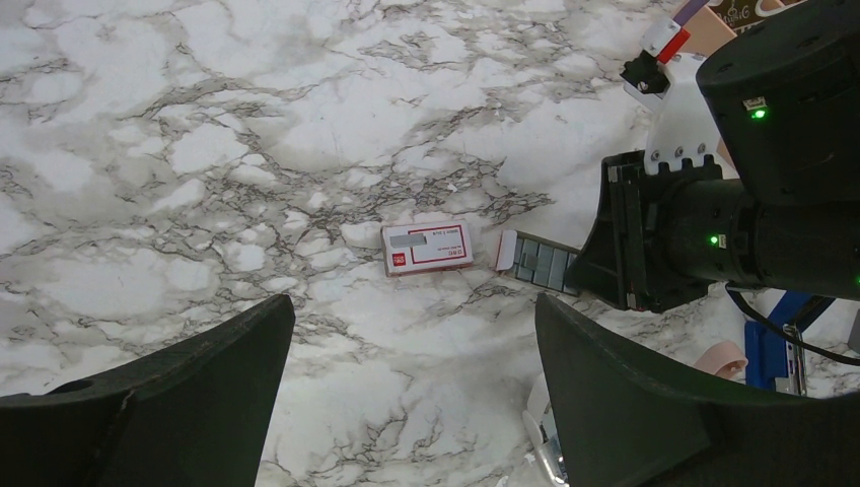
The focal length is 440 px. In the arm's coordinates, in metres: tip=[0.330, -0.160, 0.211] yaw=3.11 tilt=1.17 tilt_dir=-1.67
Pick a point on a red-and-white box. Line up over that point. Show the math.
Red-and-white box: pixel (426, 249)
Where the gripper would land: (381, 346)
Error right in the picture ≈ 0.032 m
Error up in the picture ≈ 0.073 m
Picture right, in the arm's axes = (cos(yaw), sin(yaw)) = (cos(3.11), sin(3.11)) = (-1.000, 0.032)
Picture up, in the arm's axes = (-sin(yaw), cos(yaw)) = (-0.032, -1.000)
Move = error right * picture right + error up * picture up = 0.032 * (-1.000, 0.032) + 0.073 * (-0.032, -1.000) = (-0.034, -0.072) m
New position = tip + move = (0.330, -0.160) + (-0.034, -0.072) = (0.296, -0.232) m
Length of the move = sqrt((-0.034)^2 + (-0.072)^2) = 0.080 m
Lined up before moving (within 0.02 m)? 0.080 >= 0.02, so no
